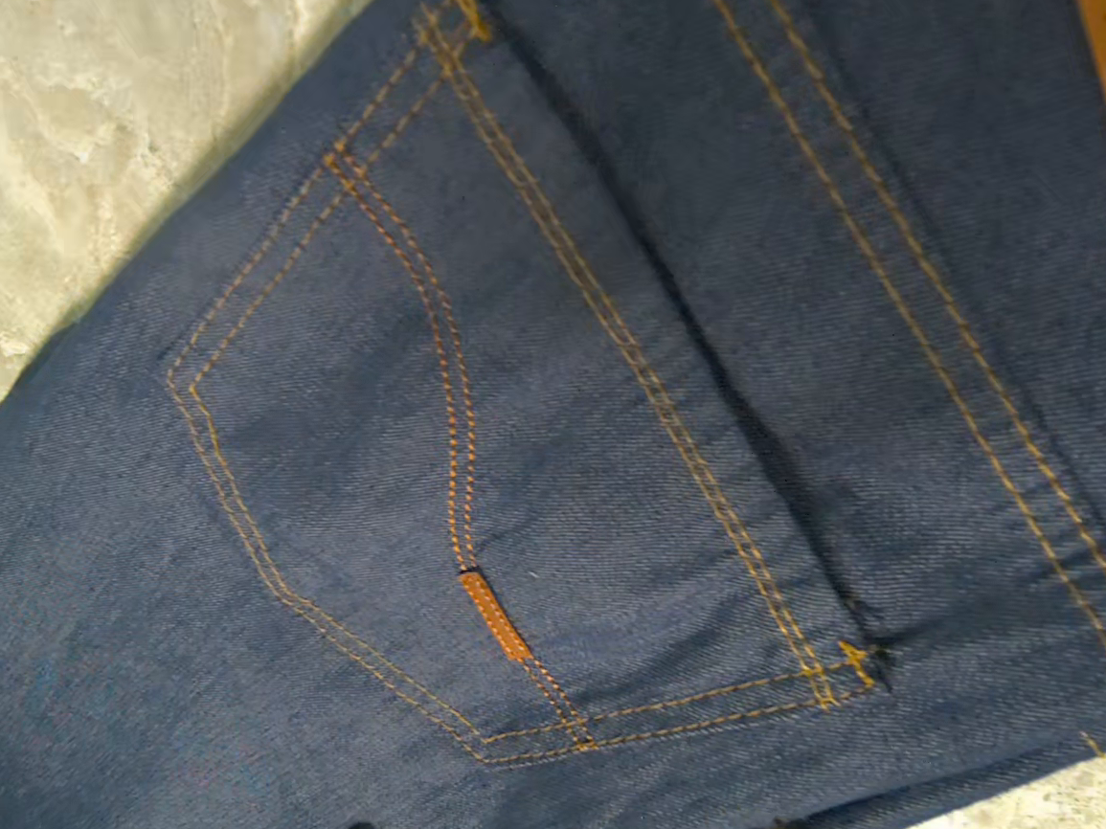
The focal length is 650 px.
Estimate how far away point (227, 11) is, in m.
0.170
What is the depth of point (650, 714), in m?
0.178
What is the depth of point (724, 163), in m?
0.130
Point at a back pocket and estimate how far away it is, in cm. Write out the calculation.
Pixel: (498, 496)
Opposite edges: (310, 174), (642, 740)
Span in the image = √((642 − 310)² + (740 − 174)²) = 656 px
Physical span ≈ 16.2 cm
Distance from the camera = focal length × physical span ÷ span in the image = 650 × 16.2 ÷ 656 = 16.1 cm
